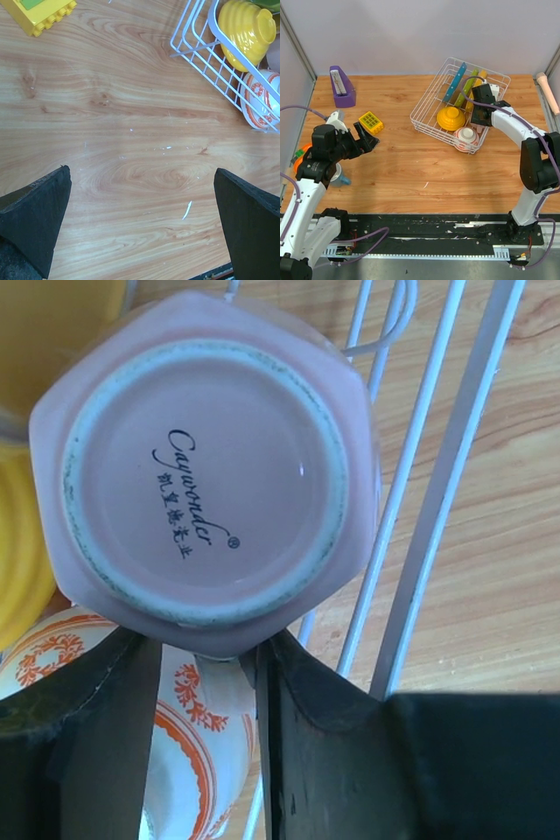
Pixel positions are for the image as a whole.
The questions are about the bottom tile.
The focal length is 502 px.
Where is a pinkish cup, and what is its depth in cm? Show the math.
Pixel: (203, 466)
Endpoints: (63, 591), (348, 363)
Span in pixels = sqrt((348 - 63)^2 + (591 - 363)^2) = 365 px
True span ≈ 6.6 cm
Depth = focal length * true span / span in pixels = 502 * 6.6 / 365 = 9.1 cm
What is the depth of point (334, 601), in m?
0.226
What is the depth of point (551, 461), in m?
0.214
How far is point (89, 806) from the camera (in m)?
0.072
